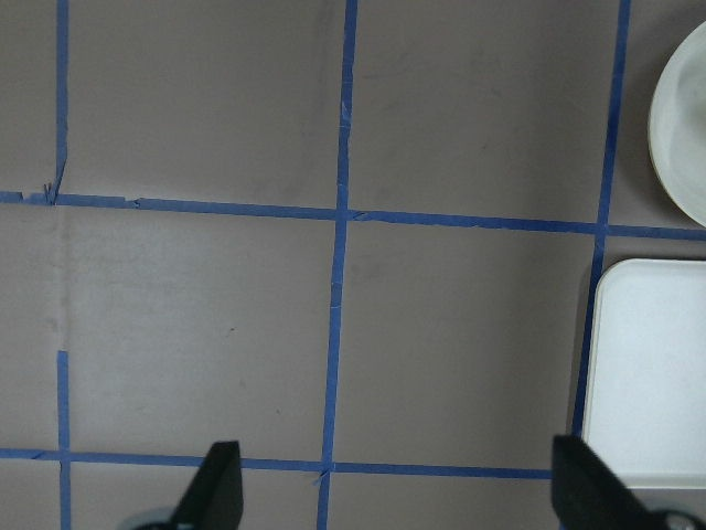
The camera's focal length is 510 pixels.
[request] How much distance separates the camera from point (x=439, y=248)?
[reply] 46.9 centimetres
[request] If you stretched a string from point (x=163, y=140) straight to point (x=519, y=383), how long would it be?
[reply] 39.3 centimetres
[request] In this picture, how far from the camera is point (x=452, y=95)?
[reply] 45.1 centimetres
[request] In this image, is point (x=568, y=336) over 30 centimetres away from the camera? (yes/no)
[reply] yes
